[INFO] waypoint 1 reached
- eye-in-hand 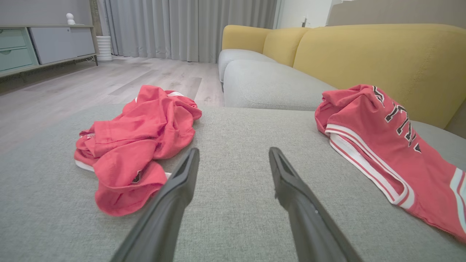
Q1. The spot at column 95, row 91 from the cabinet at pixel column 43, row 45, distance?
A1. 0.7 m

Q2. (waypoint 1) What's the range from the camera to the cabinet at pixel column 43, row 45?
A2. 1.6 m

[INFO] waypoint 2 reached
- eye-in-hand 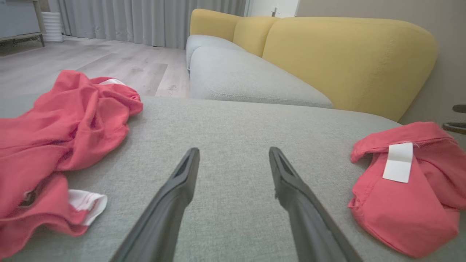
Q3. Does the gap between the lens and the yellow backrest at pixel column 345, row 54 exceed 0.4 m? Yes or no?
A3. yes

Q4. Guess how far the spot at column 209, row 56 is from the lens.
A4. 1.0 m

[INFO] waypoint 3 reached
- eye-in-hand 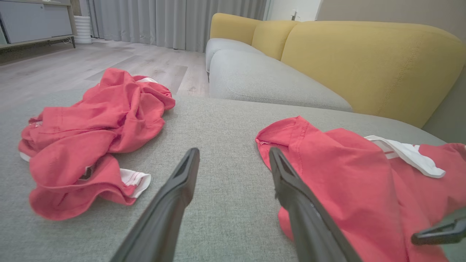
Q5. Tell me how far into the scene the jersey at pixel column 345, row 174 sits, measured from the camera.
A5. 0.2 m

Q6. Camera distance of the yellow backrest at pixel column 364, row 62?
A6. 0.8 m

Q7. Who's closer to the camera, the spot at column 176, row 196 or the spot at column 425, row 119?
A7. the spot at column 176, row 196

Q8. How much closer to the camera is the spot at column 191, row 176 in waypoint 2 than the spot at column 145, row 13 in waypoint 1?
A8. 2.9 m

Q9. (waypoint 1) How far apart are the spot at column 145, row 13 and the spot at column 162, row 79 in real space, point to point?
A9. 1.9 m

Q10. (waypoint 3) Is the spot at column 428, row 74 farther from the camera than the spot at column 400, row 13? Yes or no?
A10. no

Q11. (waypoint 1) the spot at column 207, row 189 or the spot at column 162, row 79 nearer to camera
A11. the spot at column 207, row 189

